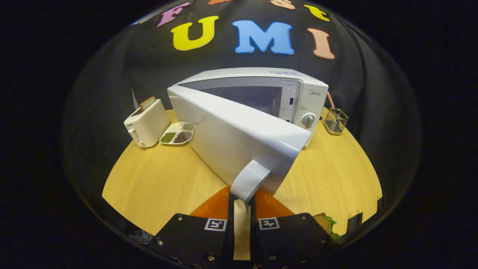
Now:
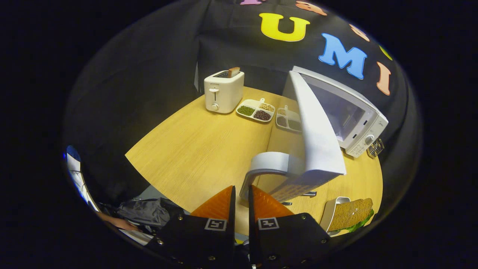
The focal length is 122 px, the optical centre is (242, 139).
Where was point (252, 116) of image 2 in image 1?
[172, 142]
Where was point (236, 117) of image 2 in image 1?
[161, 147]
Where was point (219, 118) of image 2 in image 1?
[148, 152]
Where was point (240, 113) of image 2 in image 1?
[162, 141]
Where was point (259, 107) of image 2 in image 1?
[182, 128]
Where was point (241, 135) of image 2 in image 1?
[162, 164]
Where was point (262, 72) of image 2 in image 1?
hidden
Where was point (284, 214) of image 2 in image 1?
on the gripper
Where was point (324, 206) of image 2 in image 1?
hidden
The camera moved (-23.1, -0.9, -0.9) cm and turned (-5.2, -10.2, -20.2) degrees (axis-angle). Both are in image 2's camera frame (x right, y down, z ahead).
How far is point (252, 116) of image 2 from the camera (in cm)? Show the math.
Match in image 1: (172, 142)
Lens distortion: too large to triangulate
Estimated depth ~ 50.0 cm
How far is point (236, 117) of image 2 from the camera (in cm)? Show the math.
Match in image 1: (161, 147)
Lens distortion: too large to triangulate
Estimated depth ~ 50.4 cm
